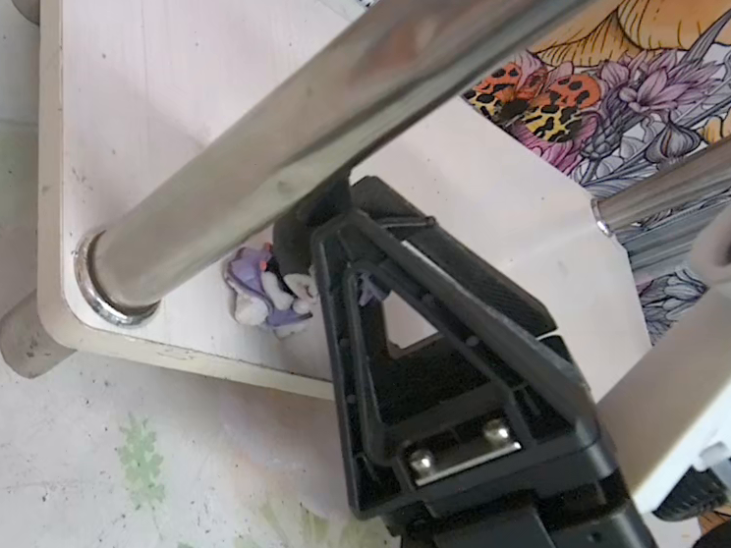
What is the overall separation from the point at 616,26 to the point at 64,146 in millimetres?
601

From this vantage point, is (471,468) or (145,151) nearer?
(471,468)

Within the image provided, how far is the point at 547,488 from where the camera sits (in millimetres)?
191

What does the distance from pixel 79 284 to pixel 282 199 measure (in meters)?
0.068

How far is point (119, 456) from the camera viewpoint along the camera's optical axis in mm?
238

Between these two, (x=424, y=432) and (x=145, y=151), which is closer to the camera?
(x=424, y=432)

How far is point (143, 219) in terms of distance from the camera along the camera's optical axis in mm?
169

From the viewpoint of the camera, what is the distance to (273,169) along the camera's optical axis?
0.485 feet

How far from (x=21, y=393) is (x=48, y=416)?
0.013 m

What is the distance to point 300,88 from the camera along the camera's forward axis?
142mm

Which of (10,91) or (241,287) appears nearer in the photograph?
(241,287)

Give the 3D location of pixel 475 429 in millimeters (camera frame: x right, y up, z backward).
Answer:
(27, -40, -191)

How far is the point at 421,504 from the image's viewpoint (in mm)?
197

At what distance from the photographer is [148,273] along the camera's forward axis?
0.174m

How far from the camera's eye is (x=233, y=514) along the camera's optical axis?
0.276 meters

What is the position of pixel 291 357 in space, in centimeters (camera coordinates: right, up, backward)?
(-2.8, -2.8, -24.0)

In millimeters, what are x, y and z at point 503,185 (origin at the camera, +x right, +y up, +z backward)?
(78, 50, -469)

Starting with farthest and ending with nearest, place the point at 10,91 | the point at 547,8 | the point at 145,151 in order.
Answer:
1. the point at 10,91
2. the point at 145,151
3. the point at 547,8

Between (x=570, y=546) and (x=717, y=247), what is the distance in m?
0.092

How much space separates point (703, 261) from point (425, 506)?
0.104 meters

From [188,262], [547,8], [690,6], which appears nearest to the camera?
[547,8]

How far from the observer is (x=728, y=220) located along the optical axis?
23.4cm
